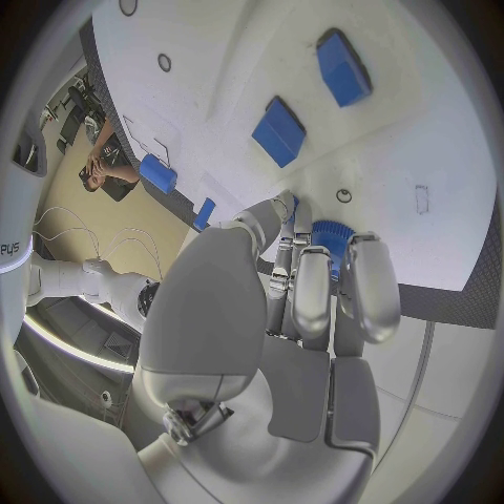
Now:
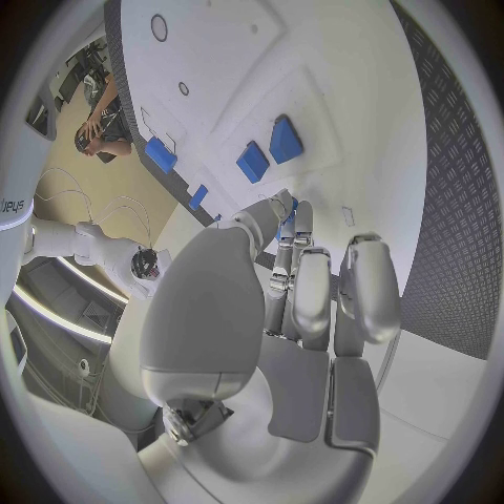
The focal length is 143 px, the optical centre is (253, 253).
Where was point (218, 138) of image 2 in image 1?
[220, 120]
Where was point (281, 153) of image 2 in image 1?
[350, 82]
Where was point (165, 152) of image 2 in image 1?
[161, 168]
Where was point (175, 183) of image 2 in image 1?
[179, 204]
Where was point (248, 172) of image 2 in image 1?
[275, 148]
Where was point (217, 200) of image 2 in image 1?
[229, 213]
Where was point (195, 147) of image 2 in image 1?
[193, 149]
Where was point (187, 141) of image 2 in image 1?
[182, 144]
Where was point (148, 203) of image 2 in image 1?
[160, 232]
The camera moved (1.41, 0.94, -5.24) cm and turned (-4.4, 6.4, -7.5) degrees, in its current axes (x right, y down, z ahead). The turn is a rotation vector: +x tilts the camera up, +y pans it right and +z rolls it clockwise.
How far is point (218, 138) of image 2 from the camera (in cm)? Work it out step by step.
Same point in image 1: (220, 120)
Lens distortion: too large to triangulate
Estimated depth ≈ 12.9 cm
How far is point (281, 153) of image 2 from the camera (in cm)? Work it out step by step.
Same point in image 1: (350, 82)
Lens distortion: too large to triangulate
Estimated depth ≈ 7.7 cm
